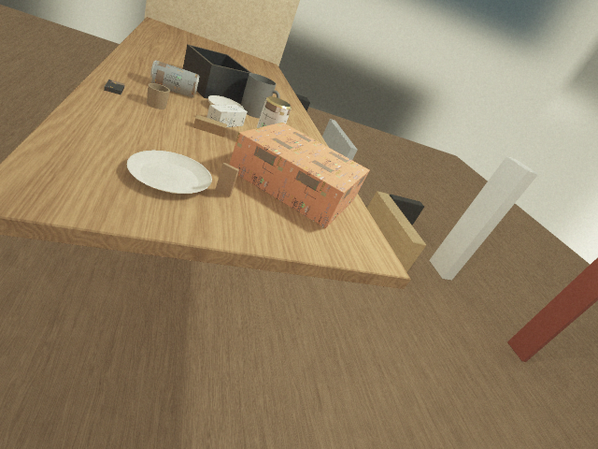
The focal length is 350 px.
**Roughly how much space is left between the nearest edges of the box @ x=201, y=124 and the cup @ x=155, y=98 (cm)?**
8.5

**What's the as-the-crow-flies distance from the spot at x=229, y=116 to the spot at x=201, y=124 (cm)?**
9.3

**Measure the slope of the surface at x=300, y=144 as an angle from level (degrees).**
0

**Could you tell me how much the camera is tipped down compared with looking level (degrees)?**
31

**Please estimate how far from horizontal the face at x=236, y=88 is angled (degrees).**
90

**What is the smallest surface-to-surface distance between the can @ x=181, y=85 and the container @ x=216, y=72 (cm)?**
2.1

